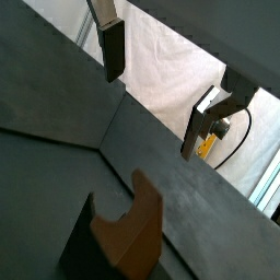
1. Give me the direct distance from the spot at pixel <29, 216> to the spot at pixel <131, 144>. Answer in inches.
12.3 in
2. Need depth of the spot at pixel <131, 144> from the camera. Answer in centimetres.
49.4 cm
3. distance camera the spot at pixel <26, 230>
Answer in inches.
7.8 in
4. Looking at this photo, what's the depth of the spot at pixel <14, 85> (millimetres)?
313 mm
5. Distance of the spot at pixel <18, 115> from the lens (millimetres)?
316 mm
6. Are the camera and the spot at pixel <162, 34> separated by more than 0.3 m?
yes
